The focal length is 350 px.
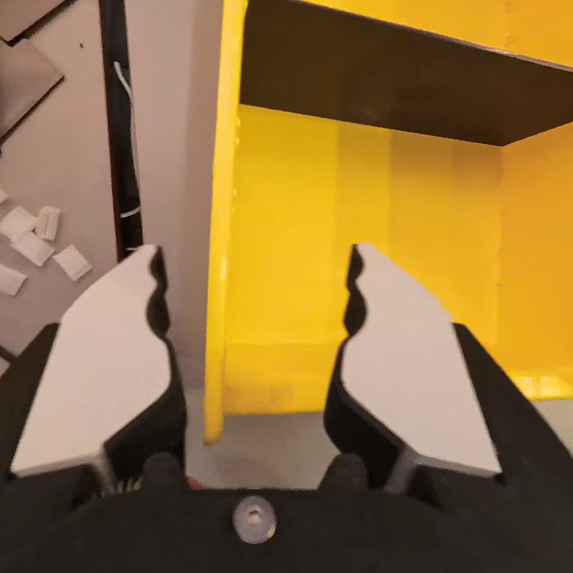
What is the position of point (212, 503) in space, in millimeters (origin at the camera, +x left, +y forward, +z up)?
(11, 51, -31)

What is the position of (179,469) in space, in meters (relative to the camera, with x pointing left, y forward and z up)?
(0.018, 0.058, -0.030)

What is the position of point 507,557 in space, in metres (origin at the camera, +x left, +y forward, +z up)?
(-0.030, 0.053, -0.037)

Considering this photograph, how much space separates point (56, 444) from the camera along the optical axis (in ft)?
0.197

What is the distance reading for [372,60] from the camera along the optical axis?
0.148 metres

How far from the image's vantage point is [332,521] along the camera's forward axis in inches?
2.00

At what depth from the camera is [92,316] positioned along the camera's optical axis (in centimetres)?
8.6

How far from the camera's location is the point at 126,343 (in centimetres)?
8.0

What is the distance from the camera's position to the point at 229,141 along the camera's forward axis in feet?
0.292

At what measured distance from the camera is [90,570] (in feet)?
0.144

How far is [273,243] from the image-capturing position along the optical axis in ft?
0.636

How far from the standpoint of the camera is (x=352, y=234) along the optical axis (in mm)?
209
